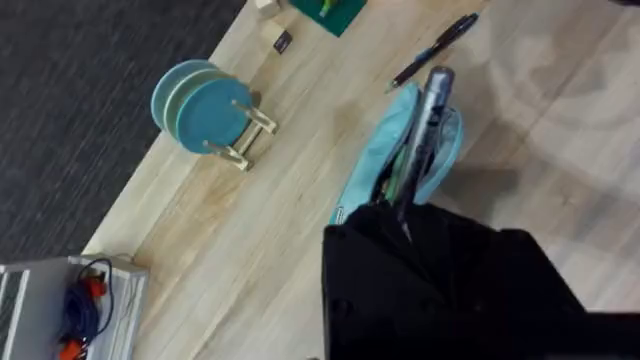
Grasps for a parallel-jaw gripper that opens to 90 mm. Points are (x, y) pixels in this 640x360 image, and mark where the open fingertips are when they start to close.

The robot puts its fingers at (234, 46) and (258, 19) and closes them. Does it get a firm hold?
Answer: No

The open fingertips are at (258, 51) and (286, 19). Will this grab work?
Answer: Yes

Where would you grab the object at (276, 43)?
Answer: [[264, 60], [293, 21]]

